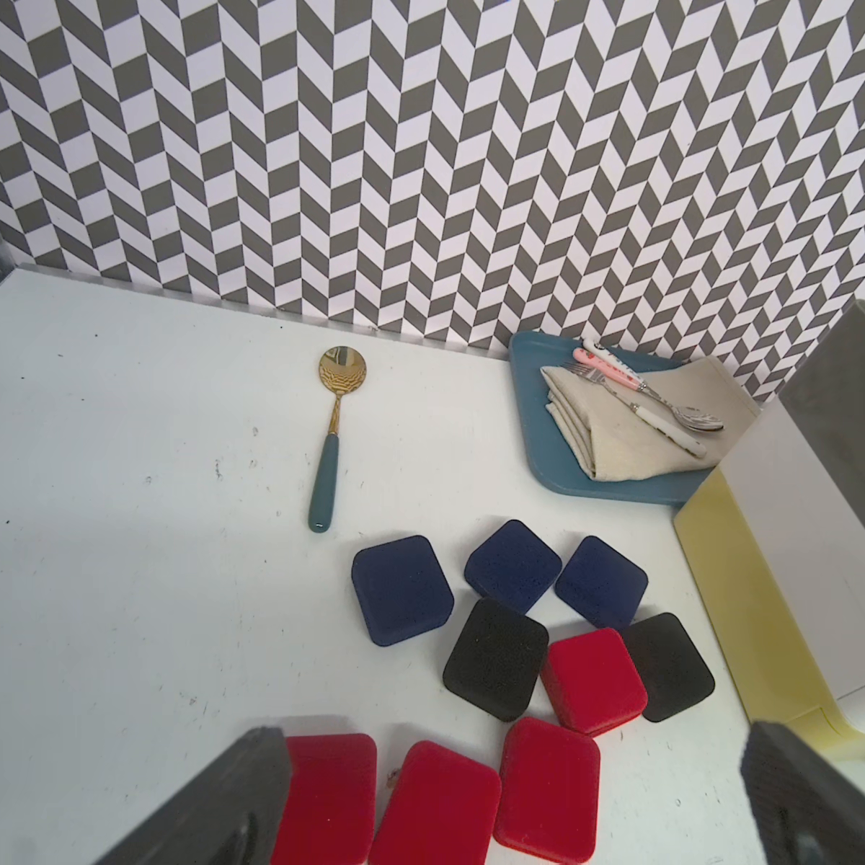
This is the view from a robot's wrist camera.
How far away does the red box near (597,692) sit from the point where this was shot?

31.3 cm

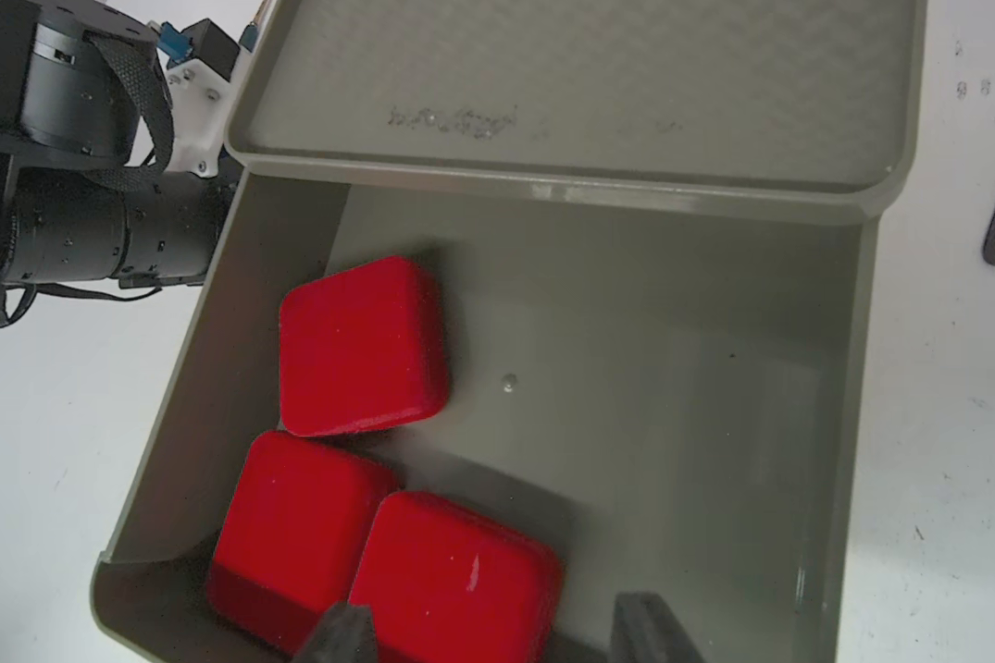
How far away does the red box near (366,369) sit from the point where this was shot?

20.9 cm

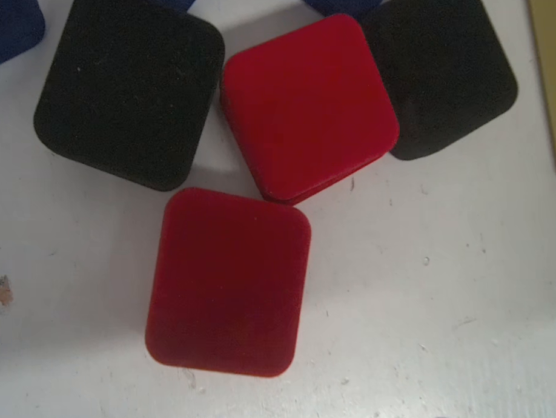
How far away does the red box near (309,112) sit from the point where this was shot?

15.9 cm

